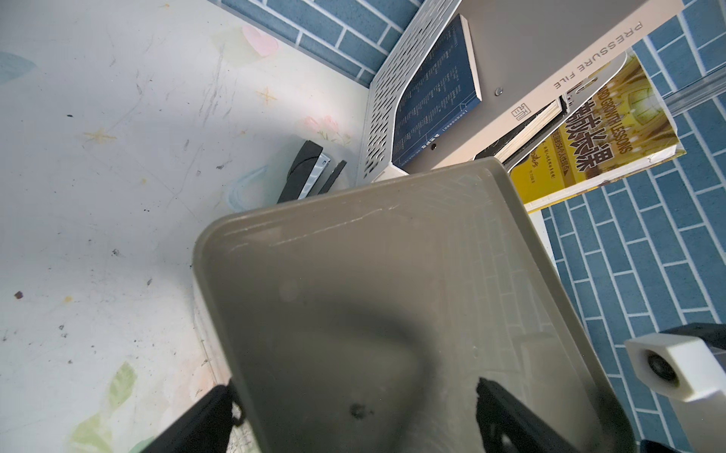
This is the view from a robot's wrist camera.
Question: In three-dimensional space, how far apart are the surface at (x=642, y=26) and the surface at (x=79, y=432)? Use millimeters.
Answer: 500mm.

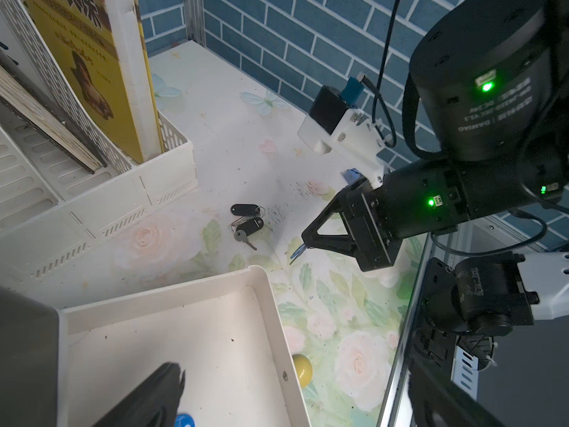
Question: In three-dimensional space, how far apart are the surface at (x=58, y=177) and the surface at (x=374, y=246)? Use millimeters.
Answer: 450mm.

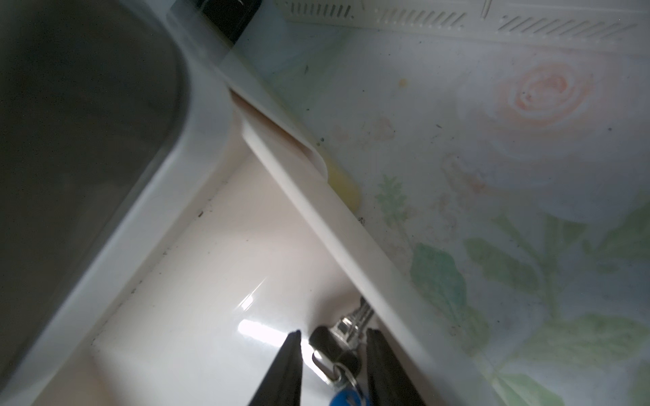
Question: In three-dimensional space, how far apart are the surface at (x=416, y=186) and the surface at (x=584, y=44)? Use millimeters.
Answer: 119mm.

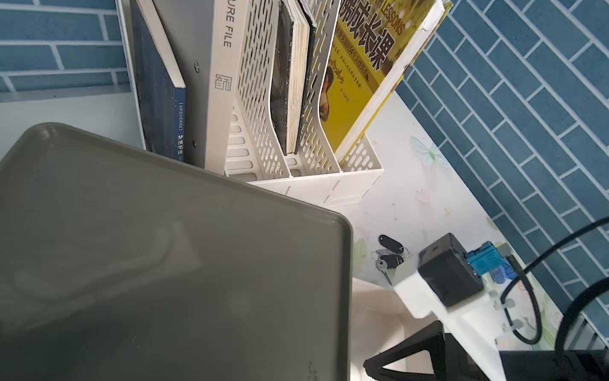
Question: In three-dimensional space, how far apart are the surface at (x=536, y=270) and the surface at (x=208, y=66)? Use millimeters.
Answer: 768mm.

